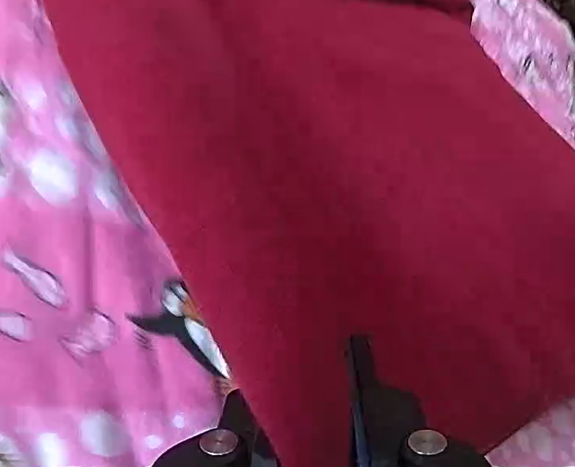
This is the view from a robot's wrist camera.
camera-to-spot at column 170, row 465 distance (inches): 3.0
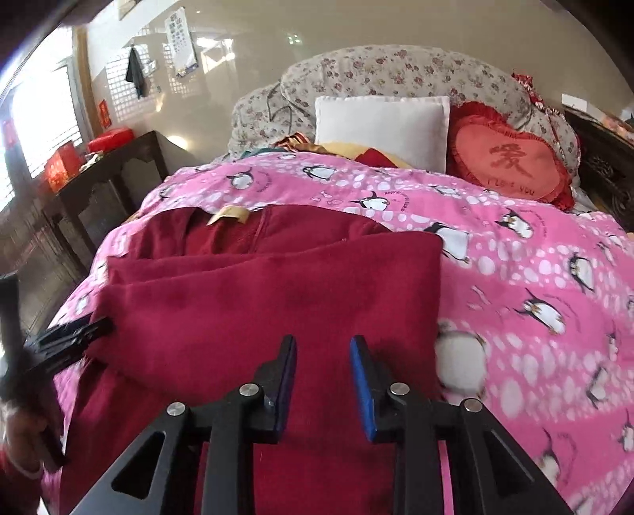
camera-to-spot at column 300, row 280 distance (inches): 6.8
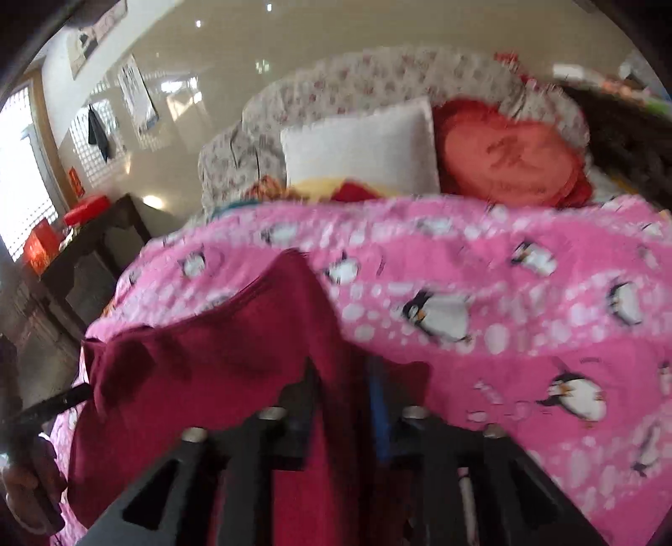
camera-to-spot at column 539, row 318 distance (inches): 6.1
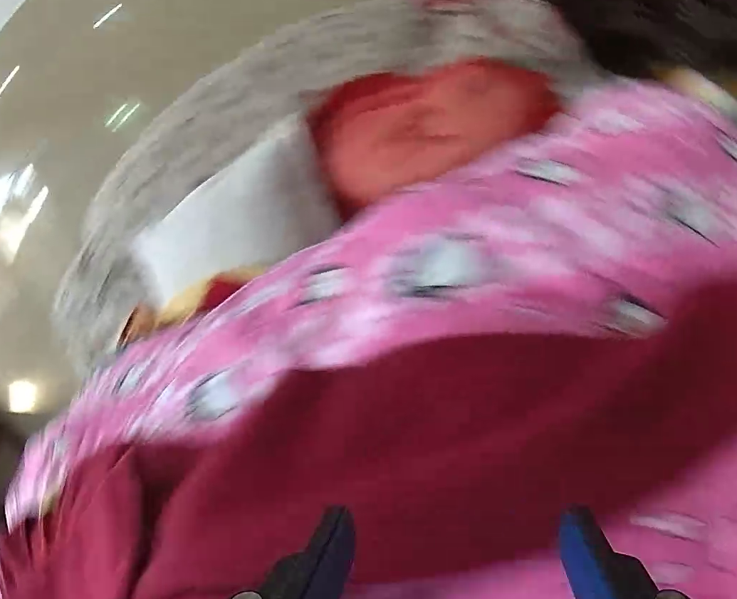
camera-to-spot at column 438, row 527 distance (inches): 5.6
